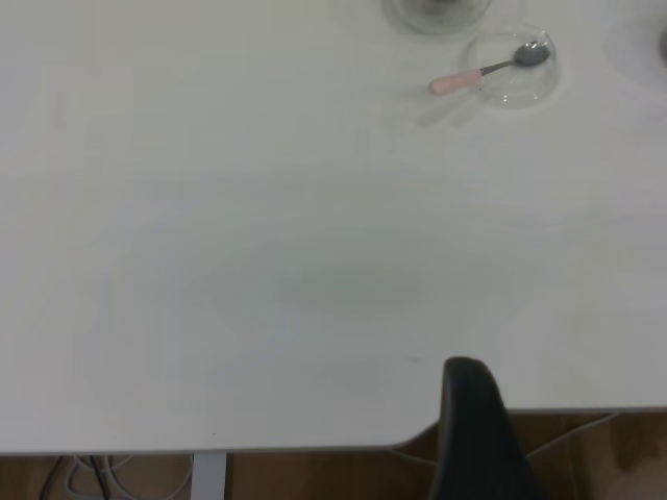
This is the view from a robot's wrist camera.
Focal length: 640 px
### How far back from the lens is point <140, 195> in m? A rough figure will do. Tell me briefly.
The distance between the lens and point <140, 195> is 0.53m.

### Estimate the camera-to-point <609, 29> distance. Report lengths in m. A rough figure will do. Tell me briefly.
The distance from the camera to point <609, 29> is 0.61m.

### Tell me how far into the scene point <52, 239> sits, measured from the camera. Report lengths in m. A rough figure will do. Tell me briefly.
Point <52, 239> lies at roughly 0.52m from the camera.

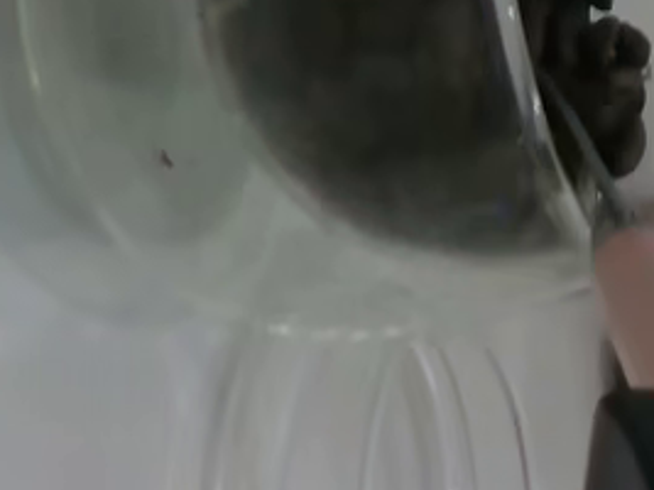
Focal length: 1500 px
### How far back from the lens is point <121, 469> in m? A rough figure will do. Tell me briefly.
The distance between the lens and point <121, 469> is 0.23m.

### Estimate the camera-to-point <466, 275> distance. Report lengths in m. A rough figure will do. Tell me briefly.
The distance from the camera to point <466, 275> is 0.21m.

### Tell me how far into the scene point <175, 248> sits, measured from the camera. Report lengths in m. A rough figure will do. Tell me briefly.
Point <175, 248> lies at roughly 0.25m from the camera.

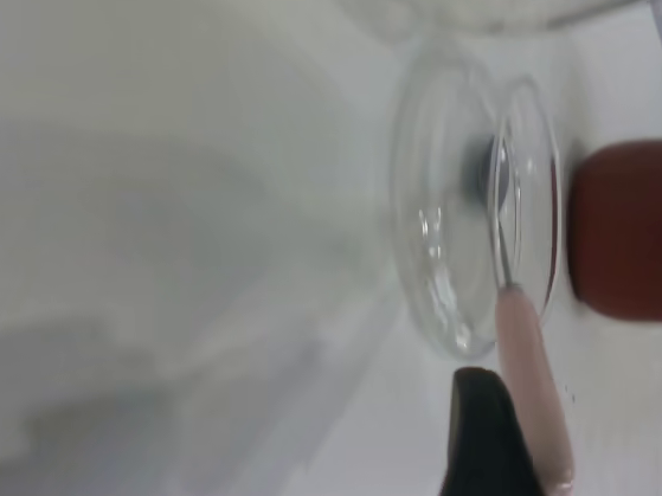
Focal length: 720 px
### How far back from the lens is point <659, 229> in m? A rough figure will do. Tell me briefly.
The distance between the lens and point <659, 229> is 0.34m.

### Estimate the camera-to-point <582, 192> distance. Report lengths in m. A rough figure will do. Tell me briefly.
The distance from the camera to point <582, 192> is 0.36m.

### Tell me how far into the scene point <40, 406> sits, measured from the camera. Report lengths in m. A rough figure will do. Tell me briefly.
Point <40, 406> lies at roughly 0.10m from the camera.

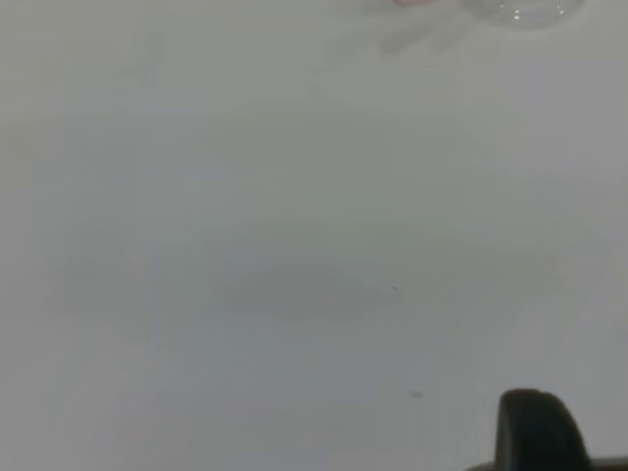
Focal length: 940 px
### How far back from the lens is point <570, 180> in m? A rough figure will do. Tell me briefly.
The distance between the lens and point <570, 180> is 0.52m.

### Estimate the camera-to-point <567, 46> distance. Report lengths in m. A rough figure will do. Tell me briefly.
The distance from the camera to point <567, 46> is 0.56m.

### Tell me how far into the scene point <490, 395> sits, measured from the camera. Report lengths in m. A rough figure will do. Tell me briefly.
Point <490, 395> lies at roughly 0.47m from the camera.

